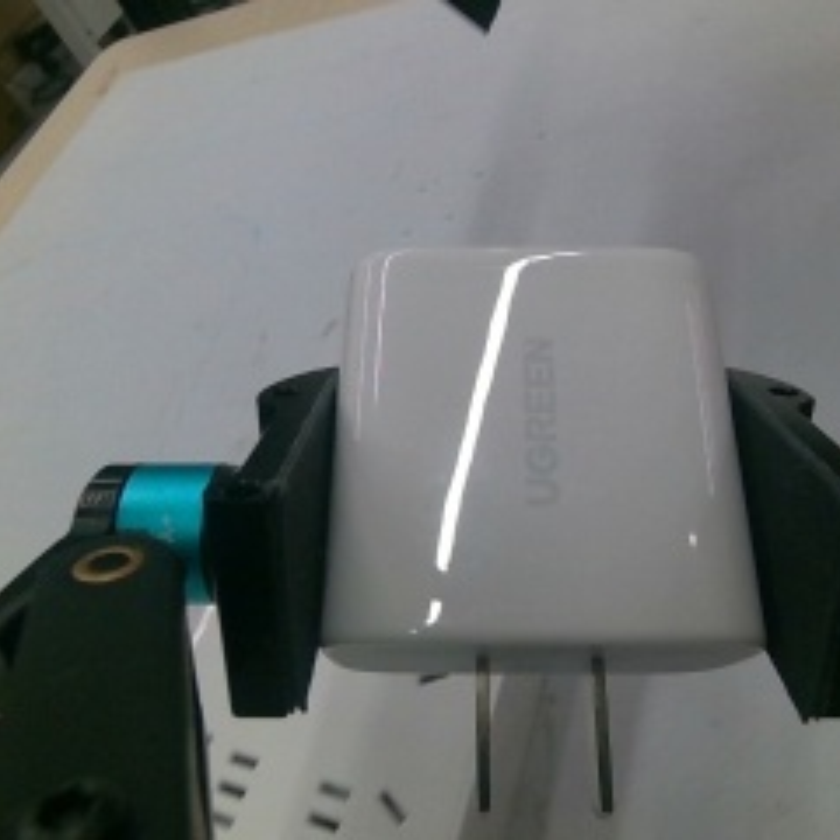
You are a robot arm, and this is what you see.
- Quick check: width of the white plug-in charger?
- ~1.9 inches
